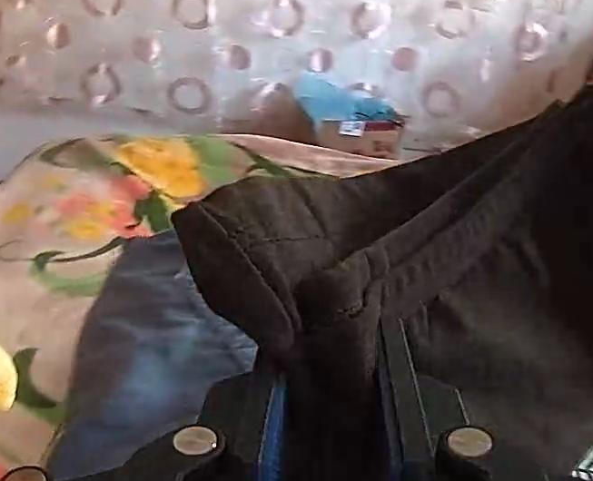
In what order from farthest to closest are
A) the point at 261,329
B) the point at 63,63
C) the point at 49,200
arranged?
1. the point at 63,63
2. the point at 49,200
3. the point at 261,329

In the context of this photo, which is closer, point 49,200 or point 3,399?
point 3,399

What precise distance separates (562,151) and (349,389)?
0.12 meters

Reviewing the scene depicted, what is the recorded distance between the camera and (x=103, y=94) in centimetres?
189.0

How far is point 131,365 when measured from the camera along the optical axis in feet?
0.70

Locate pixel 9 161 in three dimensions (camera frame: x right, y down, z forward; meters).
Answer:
(-1.120, -0.286, 1.967)

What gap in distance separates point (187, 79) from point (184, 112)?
0.12m

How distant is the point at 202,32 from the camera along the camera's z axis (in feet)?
5.97

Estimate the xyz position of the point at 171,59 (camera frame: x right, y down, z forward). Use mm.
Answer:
(-444, -624, 1854)

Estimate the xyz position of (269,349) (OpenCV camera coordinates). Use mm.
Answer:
(-5, 18, 92)

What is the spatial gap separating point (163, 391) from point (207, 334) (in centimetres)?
3.1

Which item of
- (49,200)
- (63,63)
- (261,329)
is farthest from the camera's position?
(63,63)

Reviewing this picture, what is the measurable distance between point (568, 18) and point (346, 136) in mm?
1031

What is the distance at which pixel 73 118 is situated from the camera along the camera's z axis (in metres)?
1.92

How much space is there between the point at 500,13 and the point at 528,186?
1998 millimetres

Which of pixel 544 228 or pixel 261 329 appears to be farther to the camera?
pixel 544 228

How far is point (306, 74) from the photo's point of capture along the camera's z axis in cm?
193.8

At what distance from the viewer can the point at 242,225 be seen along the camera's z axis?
105mm

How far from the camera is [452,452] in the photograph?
69 mm

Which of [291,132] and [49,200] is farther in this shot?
[291,132]

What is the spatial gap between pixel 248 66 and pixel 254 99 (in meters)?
0.12

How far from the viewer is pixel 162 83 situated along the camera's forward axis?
74.50 inches

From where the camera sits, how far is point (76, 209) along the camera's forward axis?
932 mm
